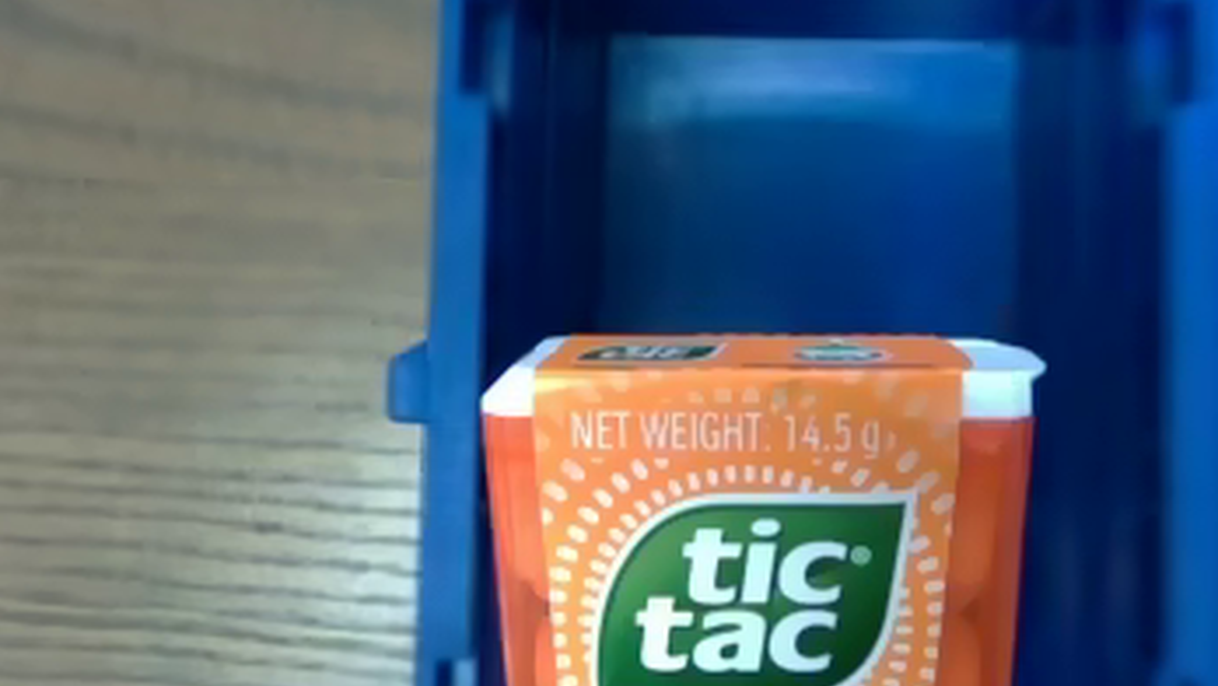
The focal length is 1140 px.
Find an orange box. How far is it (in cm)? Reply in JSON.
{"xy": [754, 484], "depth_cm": 7.9}
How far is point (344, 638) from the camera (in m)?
0.223
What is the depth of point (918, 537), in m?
0.080
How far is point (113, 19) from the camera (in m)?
0.235
